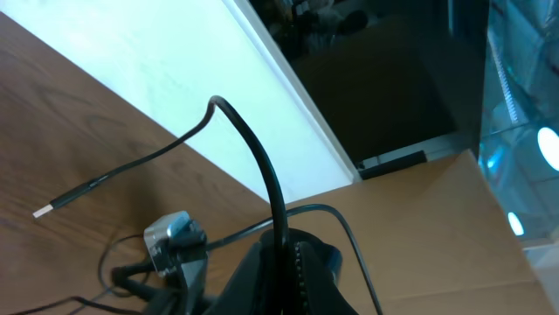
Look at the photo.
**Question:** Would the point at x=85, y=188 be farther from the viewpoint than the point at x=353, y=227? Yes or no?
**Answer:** No.

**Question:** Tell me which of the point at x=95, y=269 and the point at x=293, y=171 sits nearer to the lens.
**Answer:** point at x=95, y=269

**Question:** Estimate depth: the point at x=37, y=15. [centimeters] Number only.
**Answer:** 51.6

